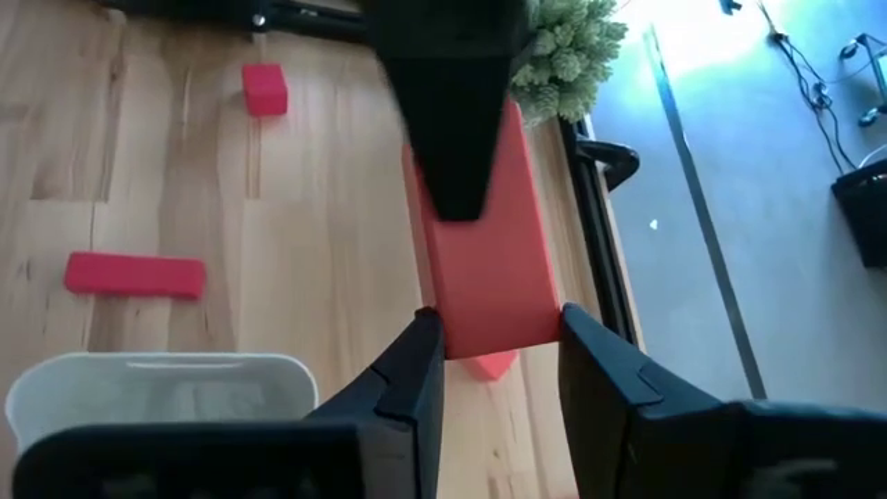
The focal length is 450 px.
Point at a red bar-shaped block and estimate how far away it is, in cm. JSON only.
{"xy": [100, 275], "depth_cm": 28.8}
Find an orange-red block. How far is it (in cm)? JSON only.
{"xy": [485, 268], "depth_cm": 10.4}
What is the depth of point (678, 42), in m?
2.202
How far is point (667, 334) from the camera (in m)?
1.575
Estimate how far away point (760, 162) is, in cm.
211.8
